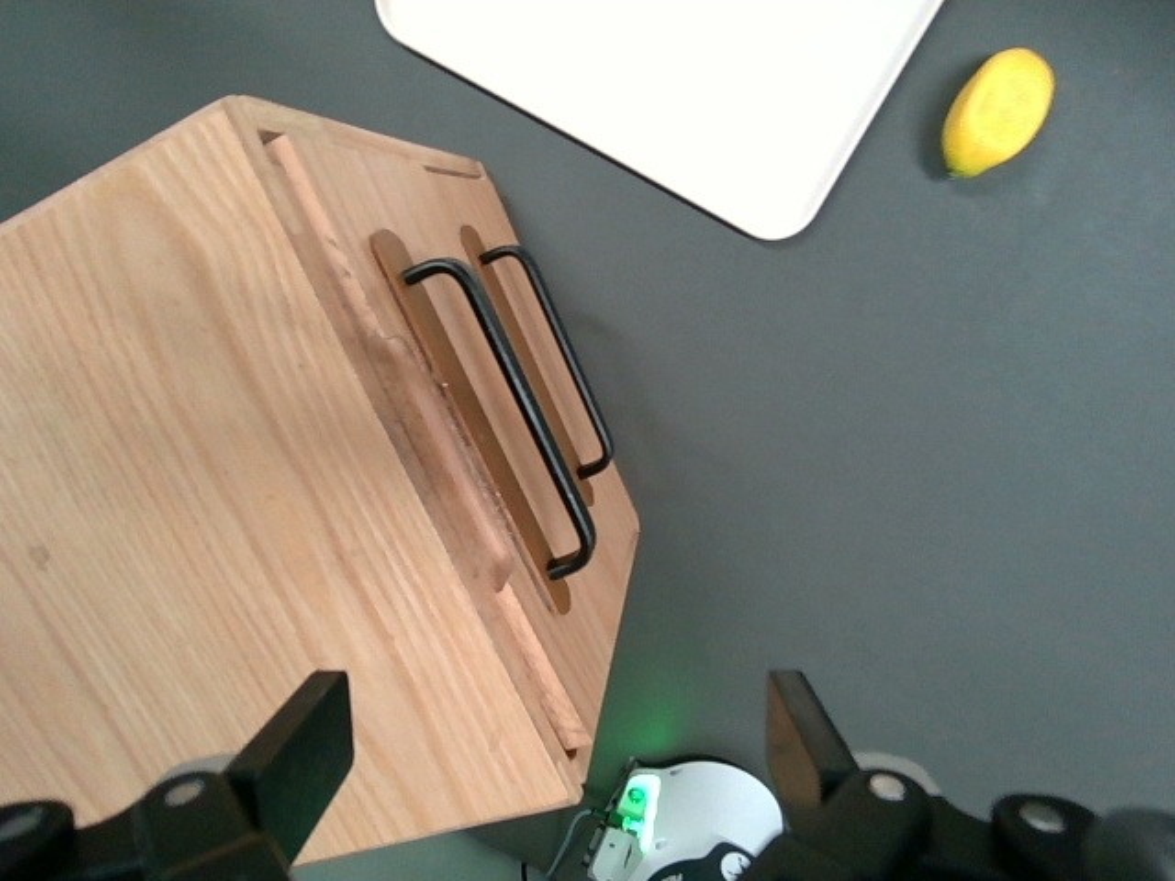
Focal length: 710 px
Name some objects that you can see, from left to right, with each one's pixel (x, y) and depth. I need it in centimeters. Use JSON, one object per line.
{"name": "wooden cabinet", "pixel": [274, 410], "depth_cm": 28.9}
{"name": "white tray", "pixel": [749, 112], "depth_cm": 52.8}
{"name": "yellow mango", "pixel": [1005, 105], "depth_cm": 47.2}

